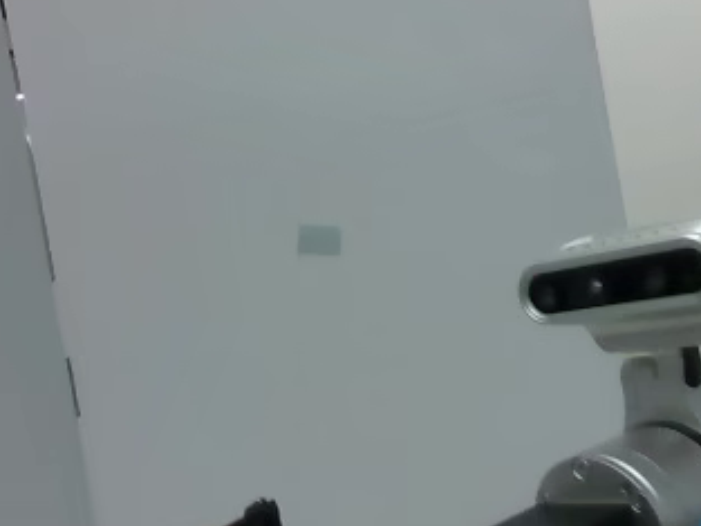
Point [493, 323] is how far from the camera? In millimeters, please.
Roughly 955 millimeters.
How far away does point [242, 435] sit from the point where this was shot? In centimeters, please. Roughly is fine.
Roughly 97 centimeters.
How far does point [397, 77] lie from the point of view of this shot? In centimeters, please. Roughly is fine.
Roughly 95 centimeters.
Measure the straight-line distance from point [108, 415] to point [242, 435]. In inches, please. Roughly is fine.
Roughly 4 inches.
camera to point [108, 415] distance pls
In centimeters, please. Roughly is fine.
Roughly 98 centimeters.
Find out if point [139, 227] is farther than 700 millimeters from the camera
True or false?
True.
